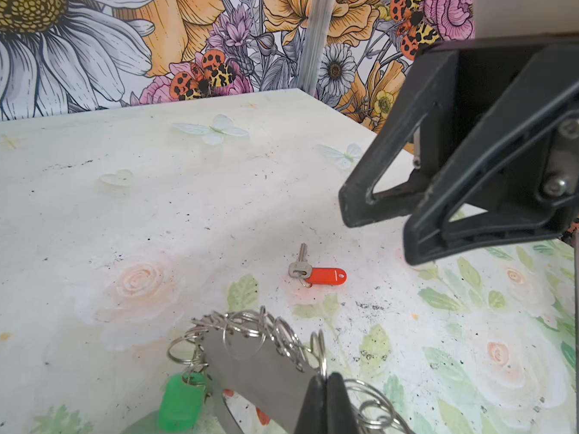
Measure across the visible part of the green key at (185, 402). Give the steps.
Physical size ≈ 2.6 cm
Edges: (163, 396), (201, 407)
Size in pixels = √((201 − 163)² + (407 − 396)²) = 40 px
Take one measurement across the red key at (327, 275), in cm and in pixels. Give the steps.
Physical size ≈ 4.1 cm
Edges: (310, 275), (346, 277)
Size in pixels = √((346 − 310)² + (277 − 275)²) = 36 px
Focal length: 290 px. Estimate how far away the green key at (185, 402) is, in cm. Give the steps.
Distance = focal length × physical size / size in pixels = 290 × 2.6 / 40 = 18.9 cm
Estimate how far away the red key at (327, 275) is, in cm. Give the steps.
Distance = focal length × physical size / size in pixels = 290 × 4.1 / 36 = 33.0 cm
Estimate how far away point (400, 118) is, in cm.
10.9
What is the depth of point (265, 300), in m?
0.285
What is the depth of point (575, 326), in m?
0.378
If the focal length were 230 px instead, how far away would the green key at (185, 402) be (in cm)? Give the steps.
Distance = focal length × physical size / size in pixels = 230 × 2.6 / 40 = 14.9 cm
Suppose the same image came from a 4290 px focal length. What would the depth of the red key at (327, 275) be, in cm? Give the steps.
Distance = focal length × physical size / size in pixels = 4290 × 4.1 / 36 = 488.6 cm
